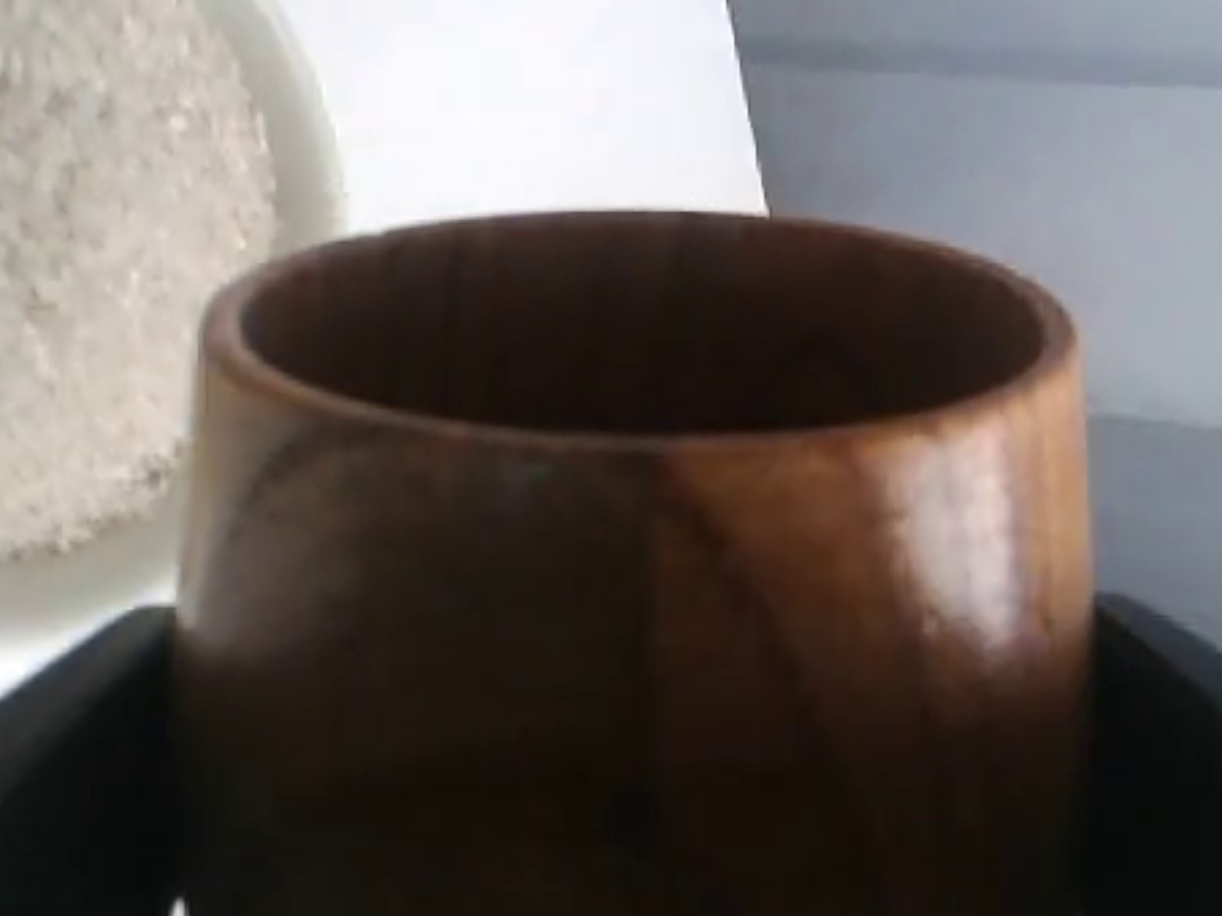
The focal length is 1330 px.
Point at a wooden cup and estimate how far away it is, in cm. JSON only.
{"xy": [638, 624], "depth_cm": 7.6}
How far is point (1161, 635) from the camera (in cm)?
10.1
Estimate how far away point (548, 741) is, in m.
0.077
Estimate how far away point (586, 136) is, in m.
0.407
